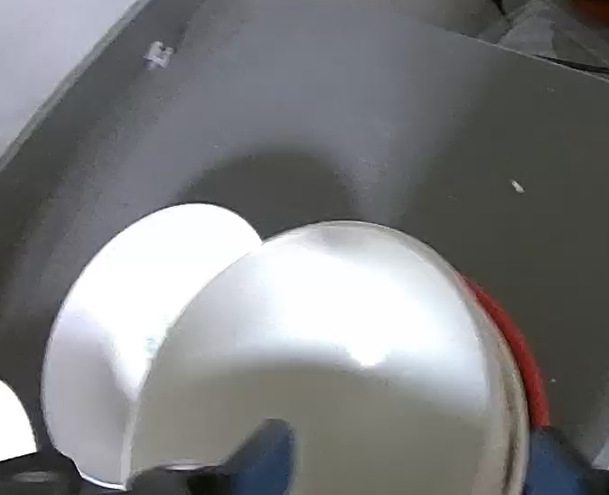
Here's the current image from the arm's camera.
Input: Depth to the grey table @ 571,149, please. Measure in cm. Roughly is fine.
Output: 34 centimeters
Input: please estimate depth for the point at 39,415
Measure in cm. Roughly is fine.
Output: 44 centimeters
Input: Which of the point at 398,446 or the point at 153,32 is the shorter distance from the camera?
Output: The point at 398,446
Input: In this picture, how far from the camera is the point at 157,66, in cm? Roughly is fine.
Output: 59 centimeters
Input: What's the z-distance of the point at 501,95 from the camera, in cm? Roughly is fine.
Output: 38 centimeters
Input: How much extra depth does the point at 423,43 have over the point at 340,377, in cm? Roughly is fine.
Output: 18 centimeters
